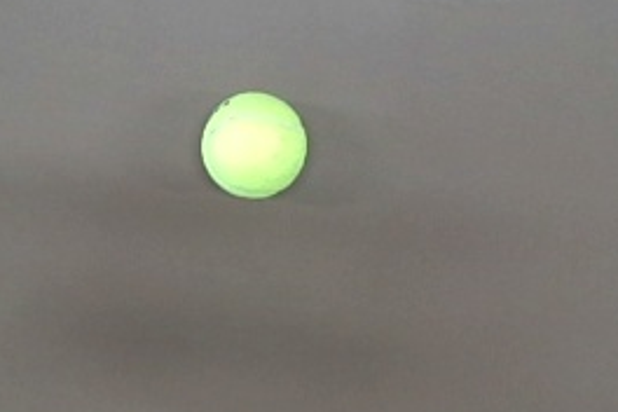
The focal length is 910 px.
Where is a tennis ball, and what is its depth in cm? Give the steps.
Location: (253, 132)
Endpoints: (253, 92), (253, 197)
Apparent size = 197 - 92 = 105 px
Physical size ≈ 6.5 cm
Depth = focal length * physical size / apparent size = 910 * 6.5 / 105 = 56.3 cm
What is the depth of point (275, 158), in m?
0.556
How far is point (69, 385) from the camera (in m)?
0.638
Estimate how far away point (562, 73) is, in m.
0.588
